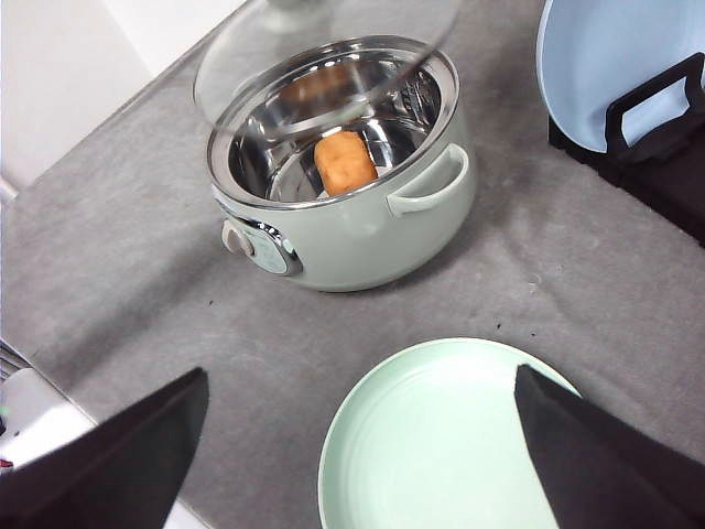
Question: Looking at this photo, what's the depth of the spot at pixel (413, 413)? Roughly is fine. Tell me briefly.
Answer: Looks like 0.39 m.

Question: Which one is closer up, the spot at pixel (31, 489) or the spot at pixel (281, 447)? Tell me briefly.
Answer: The nearer one is the spot at pixel (31, 489).

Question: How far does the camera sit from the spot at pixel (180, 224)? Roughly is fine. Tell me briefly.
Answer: 0.63 m.

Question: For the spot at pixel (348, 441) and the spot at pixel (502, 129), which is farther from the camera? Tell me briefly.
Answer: The more distant is the spot at pixel (502, 129).

